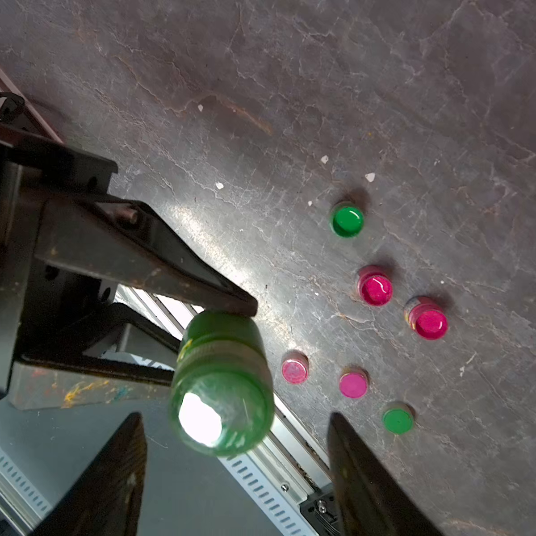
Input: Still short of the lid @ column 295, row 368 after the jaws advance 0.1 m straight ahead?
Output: yes
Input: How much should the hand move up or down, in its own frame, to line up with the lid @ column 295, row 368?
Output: down by 0.178 m
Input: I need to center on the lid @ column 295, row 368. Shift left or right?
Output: right
